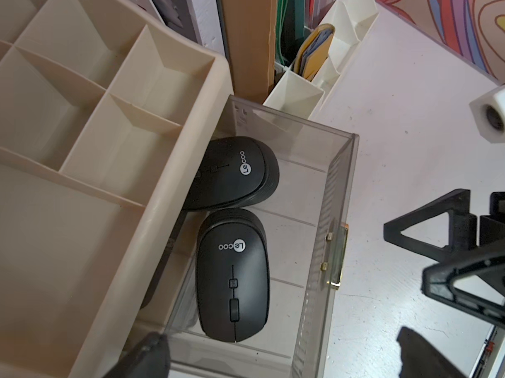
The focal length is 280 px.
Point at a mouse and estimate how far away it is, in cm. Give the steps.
Position in the image: (233, 271)
Endpoints: (195, 275), (269, 275)
Apparent span = 269 - 195 = 74 px
Real span ~ 5.9 cm
Depth = focal length * real span / apparent span = 280 * 5.9 / 74 = 22.3 cm
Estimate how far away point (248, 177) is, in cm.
24.0
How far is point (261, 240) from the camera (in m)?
0.232
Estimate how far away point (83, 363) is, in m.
0.138
